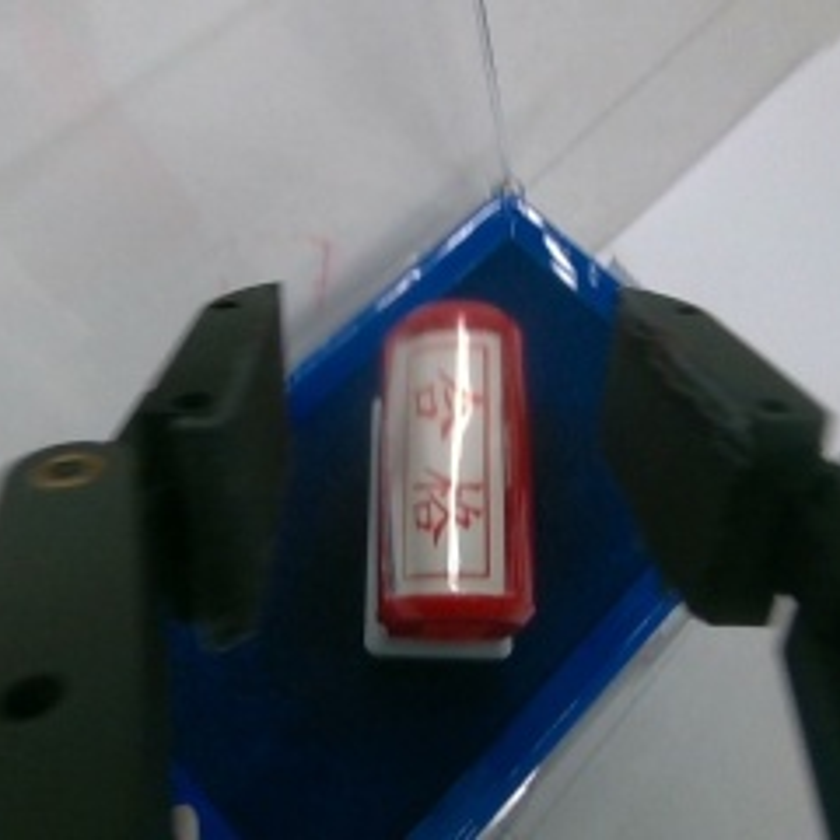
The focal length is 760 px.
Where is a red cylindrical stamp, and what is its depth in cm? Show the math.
Pixel: (453, 425)
Edge pixels: (455, 302), (455, 638)
Apparent span = 638 - 302 = 336 px
True span ~ 4.8 cm
Depth = focal length * true span / apparent span = 760 * 4.8 / 336 = 10.9 cm
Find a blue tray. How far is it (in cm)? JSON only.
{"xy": [337, 743], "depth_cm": 12.8}
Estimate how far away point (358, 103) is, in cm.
19.3
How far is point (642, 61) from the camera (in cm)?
20.0
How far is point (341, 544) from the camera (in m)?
0.14
